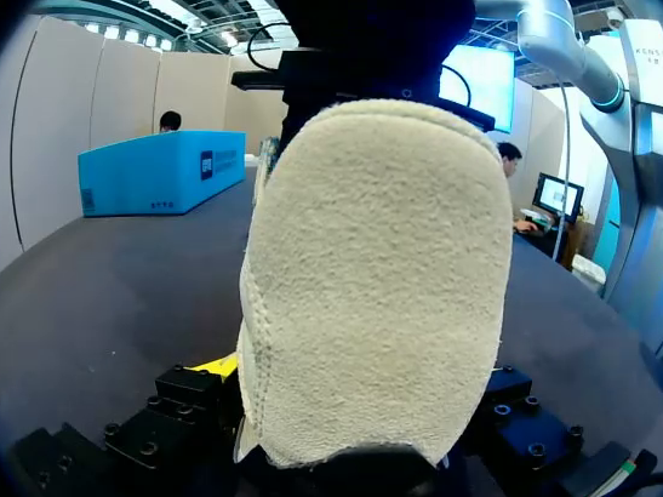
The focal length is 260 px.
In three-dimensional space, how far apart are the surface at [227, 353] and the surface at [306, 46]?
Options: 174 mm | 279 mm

174 mm

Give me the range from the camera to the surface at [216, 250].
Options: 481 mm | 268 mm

268 mm

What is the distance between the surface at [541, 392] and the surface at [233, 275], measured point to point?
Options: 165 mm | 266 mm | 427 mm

266 mm

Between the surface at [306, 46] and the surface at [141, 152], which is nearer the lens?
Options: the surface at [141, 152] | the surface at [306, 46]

the surface at [306, 46]

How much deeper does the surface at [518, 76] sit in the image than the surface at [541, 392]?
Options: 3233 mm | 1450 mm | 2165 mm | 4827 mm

1450 mm

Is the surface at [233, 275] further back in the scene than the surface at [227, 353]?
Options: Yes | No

Yes

